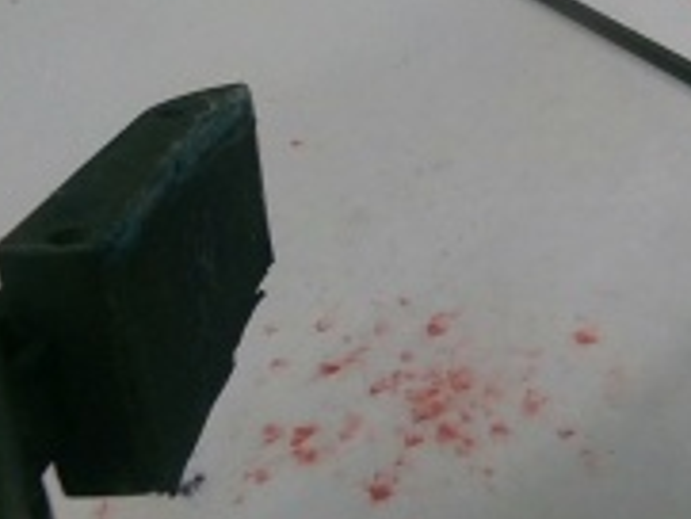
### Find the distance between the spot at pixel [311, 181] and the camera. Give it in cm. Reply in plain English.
Estimated at 22 cm.

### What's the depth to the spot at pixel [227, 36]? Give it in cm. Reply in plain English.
Roughly 27 cm.

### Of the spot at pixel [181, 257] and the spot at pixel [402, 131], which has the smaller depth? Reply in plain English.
Pretty sure it's the spot at pixel [181, 257].

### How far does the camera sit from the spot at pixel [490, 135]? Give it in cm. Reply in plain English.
It's 21 cm away.

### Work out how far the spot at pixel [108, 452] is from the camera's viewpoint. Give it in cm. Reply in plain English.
9 cm or so.

